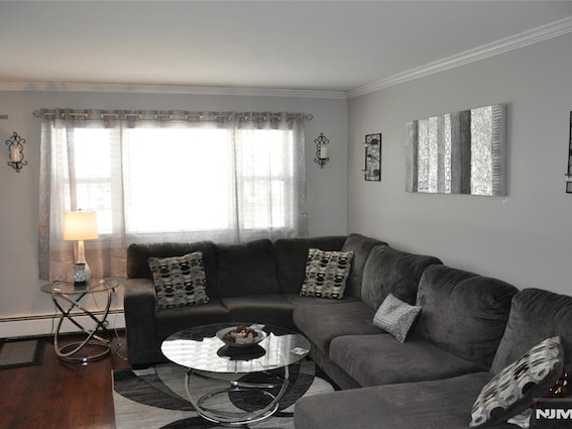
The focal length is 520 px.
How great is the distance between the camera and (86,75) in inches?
176

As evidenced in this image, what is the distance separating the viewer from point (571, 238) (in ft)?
9.94

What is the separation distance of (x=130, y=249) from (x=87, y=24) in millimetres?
2380

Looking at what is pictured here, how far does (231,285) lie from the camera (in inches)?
193

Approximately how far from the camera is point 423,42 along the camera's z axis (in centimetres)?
348

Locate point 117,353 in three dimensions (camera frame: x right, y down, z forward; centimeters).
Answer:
(-150, 124, 459)

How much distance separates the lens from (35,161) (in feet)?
16.2

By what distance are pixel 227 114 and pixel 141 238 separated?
1.54 m

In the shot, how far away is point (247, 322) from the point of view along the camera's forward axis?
4377 millimetres

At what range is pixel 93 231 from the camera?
4.60m

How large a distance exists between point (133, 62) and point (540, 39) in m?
2.81

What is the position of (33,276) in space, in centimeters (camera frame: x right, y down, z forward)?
(-247, 60, 503)

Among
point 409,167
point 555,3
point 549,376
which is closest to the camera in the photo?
point 549,376

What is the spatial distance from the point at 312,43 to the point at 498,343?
86.7 inches

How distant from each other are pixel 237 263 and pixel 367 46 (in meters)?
2.37

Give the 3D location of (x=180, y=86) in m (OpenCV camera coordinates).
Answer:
(-1.06, -1.28, 5.17)

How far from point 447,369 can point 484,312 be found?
0.41 metres

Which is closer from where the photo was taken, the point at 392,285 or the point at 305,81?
the point at 392,285

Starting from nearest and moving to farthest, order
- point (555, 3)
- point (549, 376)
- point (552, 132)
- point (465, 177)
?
point (549, 376), point (555, 3), point (552, 132), point (465, 177)

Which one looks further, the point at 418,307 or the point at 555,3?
the point at 418,307

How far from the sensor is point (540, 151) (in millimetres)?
3241

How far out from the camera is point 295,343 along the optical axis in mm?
3569

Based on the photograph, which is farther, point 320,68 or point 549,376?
point 320,68
